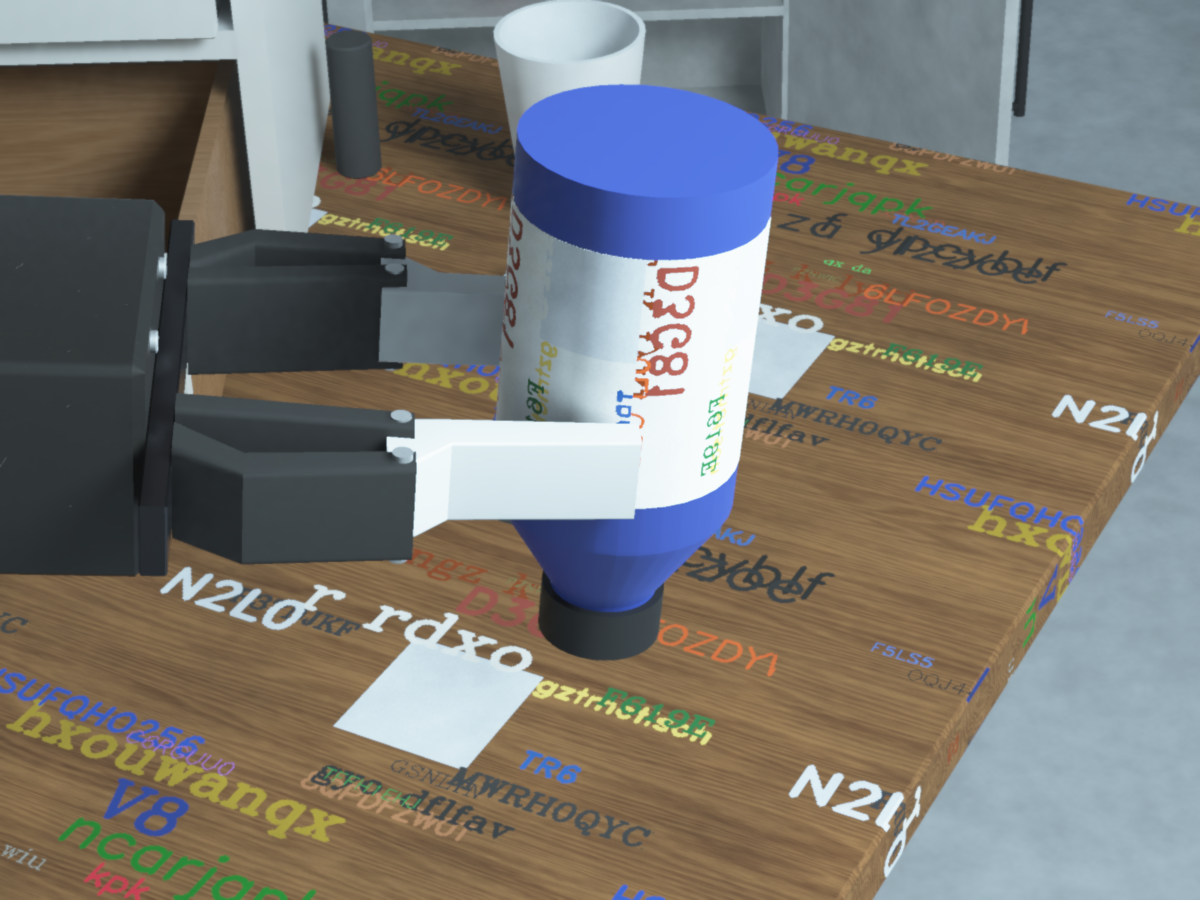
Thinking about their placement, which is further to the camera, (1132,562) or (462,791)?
(1132,562)

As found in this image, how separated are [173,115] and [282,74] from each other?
63mm

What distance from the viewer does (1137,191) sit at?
319.4cm

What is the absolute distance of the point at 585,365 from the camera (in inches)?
22.49

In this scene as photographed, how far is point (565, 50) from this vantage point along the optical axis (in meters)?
1.406

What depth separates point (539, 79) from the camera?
1.340 metres

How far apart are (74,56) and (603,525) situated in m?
0.744

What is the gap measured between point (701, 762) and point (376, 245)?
45.0 cm

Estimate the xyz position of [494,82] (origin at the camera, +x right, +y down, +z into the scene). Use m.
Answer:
(-0.063, -0.220, 1.555)

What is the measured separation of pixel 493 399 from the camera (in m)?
1.264

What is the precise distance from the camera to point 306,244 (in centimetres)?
63.2

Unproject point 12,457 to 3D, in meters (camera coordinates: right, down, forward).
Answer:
(-0.125, 0.002, 0.555)

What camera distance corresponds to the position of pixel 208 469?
1.795 ft

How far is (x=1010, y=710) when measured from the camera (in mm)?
2379

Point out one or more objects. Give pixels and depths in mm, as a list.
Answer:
- cylinder [353, 104]: 1430 mm

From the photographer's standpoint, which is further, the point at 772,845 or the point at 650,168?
the point at 772,845

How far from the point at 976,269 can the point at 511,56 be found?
26.6 cm

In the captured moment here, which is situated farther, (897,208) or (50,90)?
(897,208)
